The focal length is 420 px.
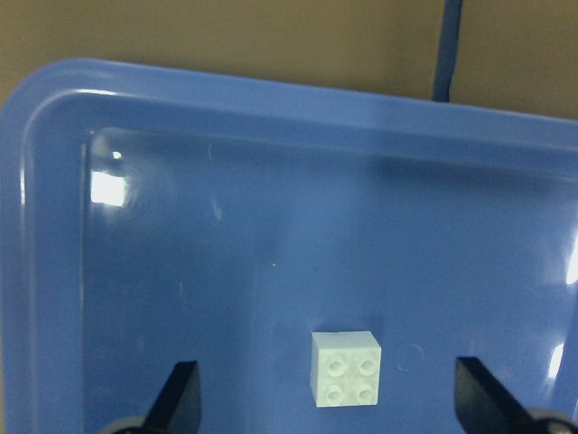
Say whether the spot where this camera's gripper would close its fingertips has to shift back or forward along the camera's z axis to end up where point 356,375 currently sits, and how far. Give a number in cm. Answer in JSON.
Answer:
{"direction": "forward", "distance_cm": 4.8}

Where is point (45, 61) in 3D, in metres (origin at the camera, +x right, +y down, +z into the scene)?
(-0.110, -0.070, 0.186)

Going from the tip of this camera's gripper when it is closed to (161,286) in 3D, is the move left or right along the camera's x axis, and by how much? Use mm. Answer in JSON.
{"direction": "left", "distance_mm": 77}

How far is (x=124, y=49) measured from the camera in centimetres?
18.9

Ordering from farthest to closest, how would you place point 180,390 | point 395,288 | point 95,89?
1. point 395,288
2. point 95,89
3. point 180,390

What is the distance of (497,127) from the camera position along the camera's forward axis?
7.18 inches

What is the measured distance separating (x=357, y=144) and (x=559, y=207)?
0.121 meters

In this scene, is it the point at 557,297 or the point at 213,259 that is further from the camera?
the point at 557,297

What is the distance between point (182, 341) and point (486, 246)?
16.8 cm

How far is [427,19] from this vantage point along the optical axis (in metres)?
0.202

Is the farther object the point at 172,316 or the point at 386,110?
the point at 172,316

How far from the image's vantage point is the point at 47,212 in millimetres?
177

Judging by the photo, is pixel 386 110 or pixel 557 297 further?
pixel 557 297

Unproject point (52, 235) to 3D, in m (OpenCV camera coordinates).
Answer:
(-0.104, 0.007, 0.182)

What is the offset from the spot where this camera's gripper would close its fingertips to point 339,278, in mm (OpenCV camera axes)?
(13, -26, 59)

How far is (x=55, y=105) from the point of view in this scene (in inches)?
6.35

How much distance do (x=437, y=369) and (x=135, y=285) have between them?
17.1 cm

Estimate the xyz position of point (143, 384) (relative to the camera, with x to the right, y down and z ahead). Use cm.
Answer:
(-7.7, 8.6, 21.8)

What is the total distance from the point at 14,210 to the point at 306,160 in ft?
0.414

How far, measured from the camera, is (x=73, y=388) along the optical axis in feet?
0.690

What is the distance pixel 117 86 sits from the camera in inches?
6.40

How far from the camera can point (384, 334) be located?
0.228 metres

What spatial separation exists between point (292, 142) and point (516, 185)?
12.2 cm

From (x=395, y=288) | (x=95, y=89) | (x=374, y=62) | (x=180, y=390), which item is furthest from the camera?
(x=395, y=288)

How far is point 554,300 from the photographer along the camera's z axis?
0.780 feet

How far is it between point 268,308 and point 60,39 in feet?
0.522

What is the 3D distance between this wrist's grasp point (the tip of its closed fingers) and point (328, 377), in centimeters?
5.2
